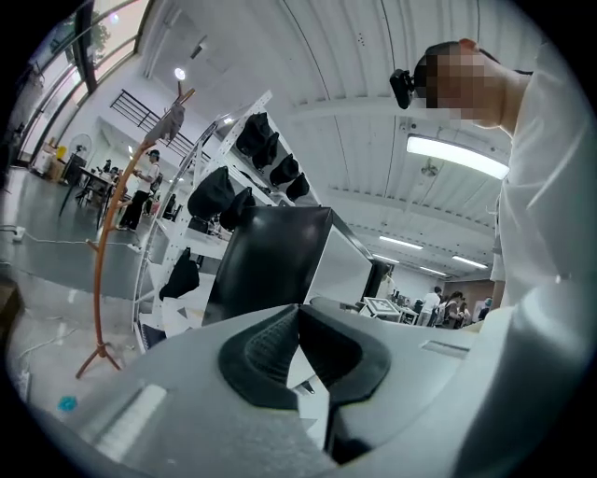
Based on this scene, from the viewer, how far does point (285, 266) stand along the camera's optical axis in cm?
25.5

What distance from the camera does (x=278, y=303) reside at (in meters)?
0.238

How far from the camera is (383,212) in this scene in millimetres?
3143

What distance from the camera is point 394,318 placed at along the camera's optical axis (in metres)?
0.222

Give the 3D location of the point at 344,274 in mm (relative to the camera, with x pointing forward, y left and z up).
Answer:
(560, -197, -160)

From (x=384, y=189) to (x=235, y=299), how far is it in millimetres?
3030

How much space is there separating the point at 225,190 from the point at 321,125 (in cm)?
186.6

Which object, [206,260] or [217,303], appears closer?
[217,303]

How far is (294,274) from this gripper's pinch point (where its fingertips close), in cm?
13.0

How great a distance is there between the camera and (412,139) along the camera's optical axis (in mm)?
978

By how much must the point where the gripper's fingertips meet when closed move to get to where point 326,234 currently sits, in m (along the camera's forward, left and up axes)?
(0.127, -0.042, 0.055)

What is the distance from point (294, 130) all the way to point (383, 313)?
8.101ft

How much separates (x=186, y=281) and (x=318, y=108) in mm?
1983

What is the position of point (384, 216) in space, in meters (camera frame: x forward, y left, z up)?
(3.288, -2.256, 0.507)

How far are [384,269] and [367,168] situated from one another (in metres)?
2.253

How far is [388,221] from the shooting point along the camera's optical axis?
136.49 inches

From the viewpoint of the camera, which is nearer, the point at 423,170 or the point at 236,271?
the point at 236,271

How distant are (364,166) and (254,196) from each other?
2.130m

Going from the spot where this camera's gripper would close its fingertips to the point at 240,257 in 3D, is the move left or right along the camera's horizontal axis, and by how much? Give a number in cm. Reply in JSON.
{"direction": "left", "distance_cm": 16.3}

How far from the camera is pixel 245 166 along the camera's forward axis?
136.7 cm

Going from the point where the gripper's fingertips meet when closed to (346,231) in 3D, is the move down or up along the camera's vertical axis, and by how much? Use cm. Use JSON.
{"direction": "up", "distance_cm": 6.1}

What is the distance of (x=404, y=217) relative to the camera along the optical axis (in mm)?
2901

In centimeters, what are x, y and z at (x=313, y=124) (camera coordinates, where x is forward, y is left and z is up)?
(170.1, -23.4, 159.0)

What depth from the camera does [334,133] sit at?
68.67 inches

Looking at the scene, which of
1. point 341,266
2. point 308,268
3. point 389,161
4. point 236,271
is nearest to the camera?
point 308,268

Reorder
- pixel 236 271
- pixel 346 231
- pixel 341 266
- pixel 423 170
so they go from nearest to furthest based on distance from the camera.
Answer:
pixel 346 231
pixel 236 271
pixel 341 266
pixel 423 170
